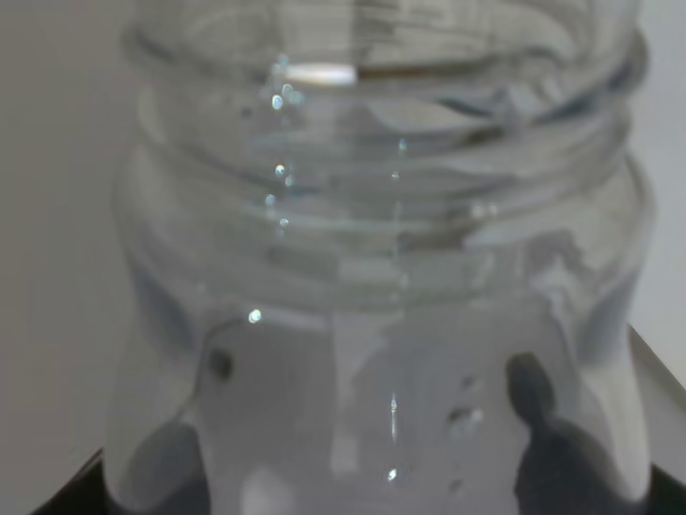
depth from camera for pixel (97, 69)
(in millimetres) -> 310 mm
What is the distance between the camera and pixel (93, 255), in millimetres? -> 301 mm
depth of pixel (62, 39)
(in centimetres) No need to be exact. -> 31 cm
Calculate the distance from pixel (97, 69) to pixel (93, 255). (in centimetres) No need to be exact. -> 9 cm
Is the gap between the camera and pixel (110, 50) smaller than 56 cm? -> Yes
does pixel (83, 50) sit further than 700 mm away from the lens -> No
